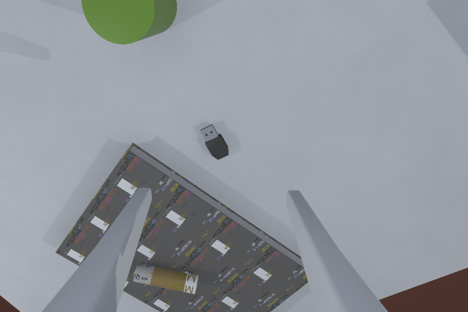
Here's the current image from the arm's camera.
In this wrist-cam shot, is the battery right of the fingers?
no
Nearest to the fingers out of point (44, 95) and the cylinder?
cylinder
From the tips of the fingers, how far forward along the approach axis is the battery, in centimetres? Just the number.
10.7
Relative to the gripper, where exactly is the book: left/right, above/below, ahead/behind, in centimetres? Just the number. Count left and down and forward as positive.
[2.9, 13.6, 12.1]
